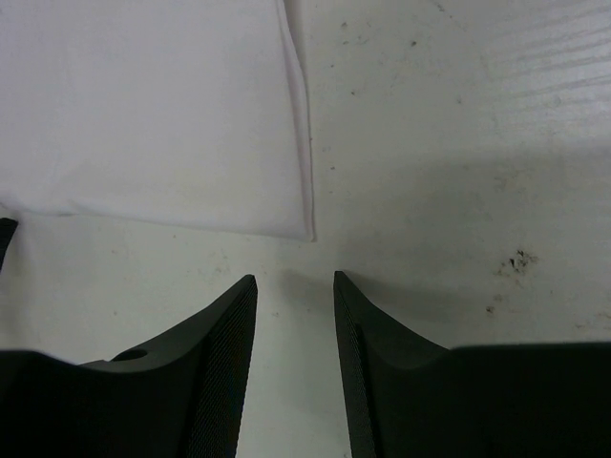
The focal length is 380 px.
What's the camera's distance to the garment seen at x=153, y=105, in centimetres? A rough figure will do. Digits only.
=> 20
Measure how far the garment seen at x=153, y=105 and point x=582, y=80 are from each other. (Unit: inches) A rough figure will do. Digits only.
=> 7
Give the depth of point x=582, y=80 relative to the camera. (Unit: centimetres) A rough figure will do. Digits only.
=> 10
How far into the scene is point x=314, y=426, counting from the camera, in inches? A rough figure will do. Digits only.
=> 7
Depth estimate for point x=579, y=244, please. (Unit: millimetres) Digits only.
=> 103
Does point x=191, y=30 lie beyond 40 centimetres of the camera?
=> No.
